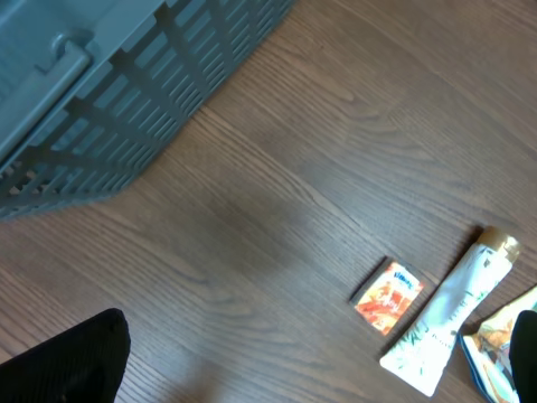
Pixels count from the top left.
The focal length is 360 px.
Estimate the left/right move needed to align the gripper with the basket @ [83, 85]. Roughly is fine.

12 centimeters to the left

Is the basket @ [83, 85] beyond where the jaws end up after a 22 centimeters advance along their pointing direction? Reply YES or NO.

NO

